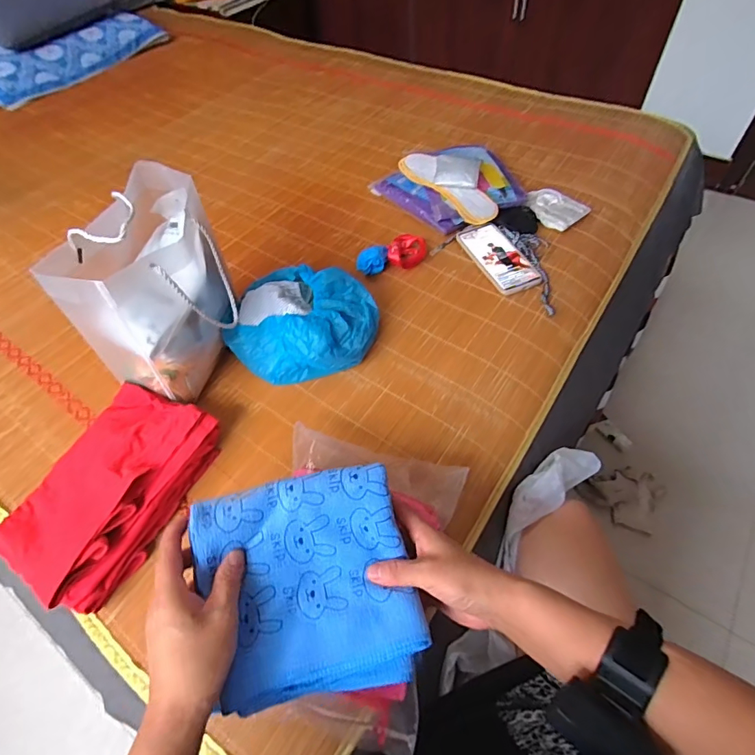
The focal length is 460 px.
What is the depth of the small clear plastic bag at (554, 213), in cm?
89.3
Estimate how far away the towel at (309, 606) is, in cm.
39.3
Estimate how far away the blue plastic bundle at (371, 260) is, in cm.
79.4
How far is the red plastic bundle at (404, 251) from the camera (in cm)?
82.2
